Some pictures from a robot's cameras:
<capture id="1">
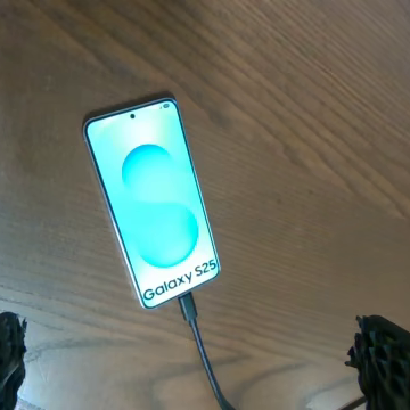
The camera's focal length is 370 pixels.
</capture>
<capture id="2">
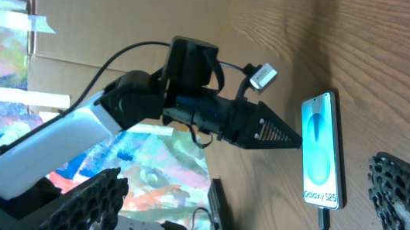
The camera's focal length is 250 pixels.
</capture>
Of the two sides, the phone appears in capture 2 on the right.
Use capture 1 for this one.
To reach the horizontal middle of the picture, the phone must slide right.
